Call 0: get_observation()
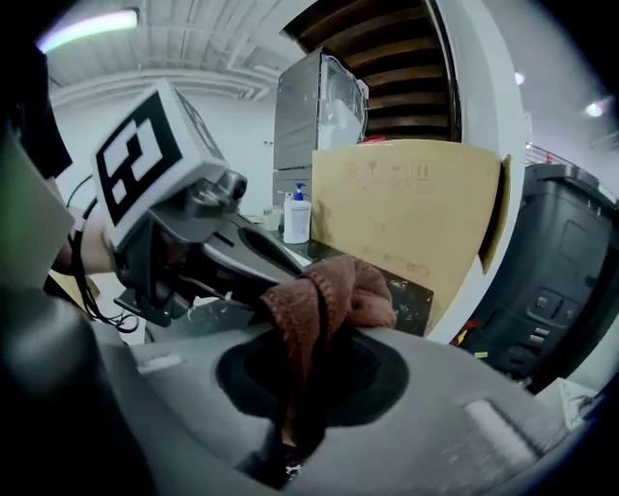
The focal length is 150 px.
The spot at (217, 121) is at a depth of 63.6 in.
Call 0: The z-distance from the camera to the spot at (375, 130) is 65.0 in.
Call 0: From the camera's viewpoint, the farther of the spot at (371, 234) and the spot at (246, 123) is the spot at (246, 123).
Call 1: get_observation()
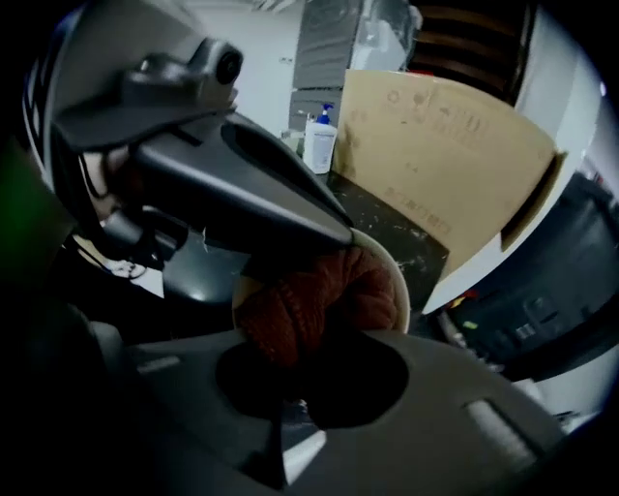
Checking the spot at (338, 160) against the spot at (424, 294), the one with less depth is the spot at (424, 294).
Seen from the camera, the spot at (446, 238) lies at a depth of 11.7 in.
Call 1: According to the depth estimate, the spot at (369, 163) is 14.8 in from the camera.
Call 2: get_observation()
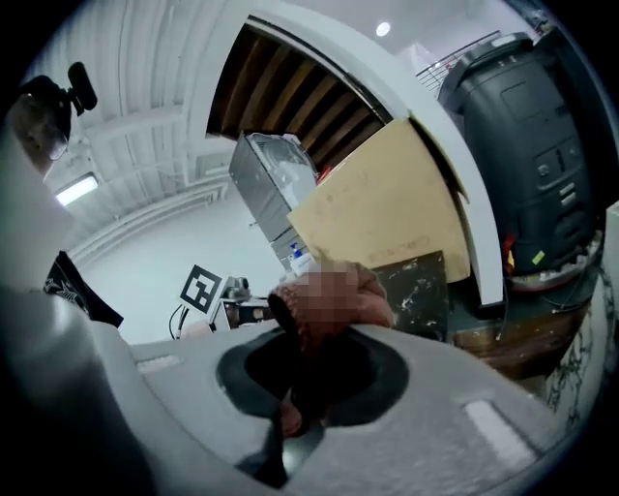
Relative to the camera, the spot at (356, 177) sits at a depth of 14.6 in.
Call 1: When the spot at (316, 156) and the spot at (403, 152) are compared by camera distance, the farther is the spot at (316, 156).
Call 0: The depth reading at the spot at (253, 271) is 3.2 in.
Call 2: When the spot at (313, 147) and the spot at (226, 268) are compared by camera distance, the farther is the spot at (226, 268).
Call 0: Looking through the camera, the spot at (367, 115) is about 34.7 in away.
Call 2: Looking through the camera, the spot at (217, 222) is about 95.7 in away.
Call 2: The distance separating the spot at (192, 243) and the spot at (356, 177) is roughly 109.0 in.
